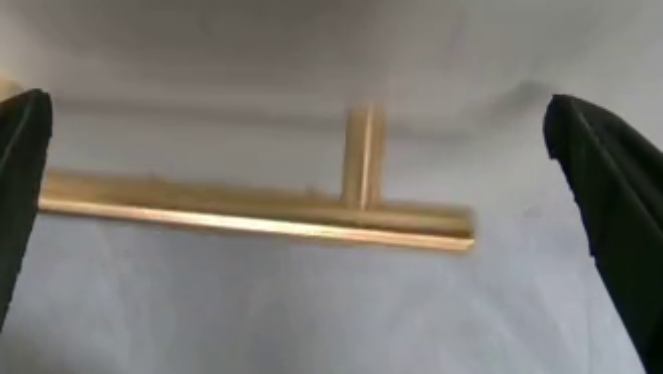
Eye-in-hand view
depth reading for the spot at column 222, row 328: 517 mm
real distance the spot at column 93, row 252 to the spot at column 95, row 292: 32 mm
spatial distance the spot at column 392, row 346 to the spot at column 461, row 280: 73 mm
line length the spot at column 222, row 328 to the spot at column 400, row 302: 140 mm
viewer distance to the spot at column 93, row 252: 514 mm
